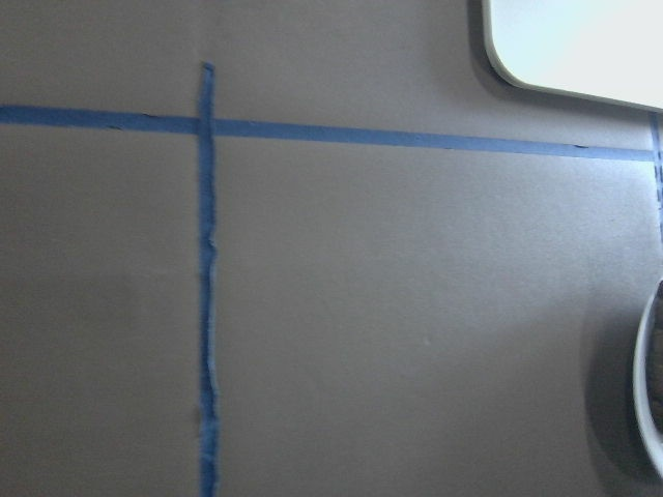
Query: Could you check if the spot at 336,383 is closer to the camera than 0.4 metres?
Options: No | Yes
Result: Yes
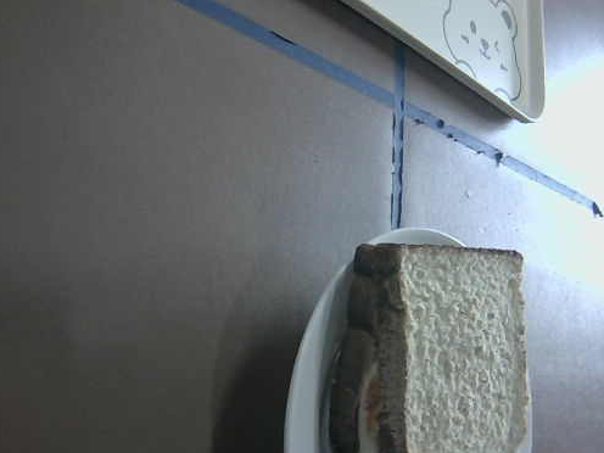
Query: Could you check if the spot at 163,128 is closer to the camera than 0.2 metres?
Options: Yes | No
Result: No
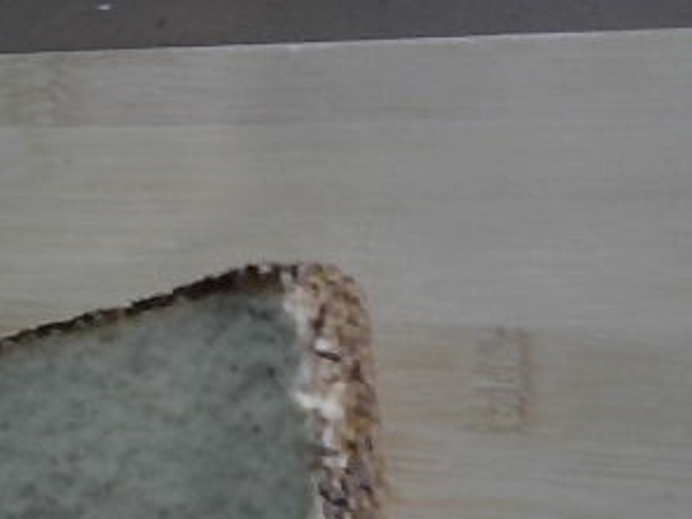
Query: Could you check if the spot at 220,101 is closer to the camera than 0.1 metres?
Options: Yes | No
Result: No
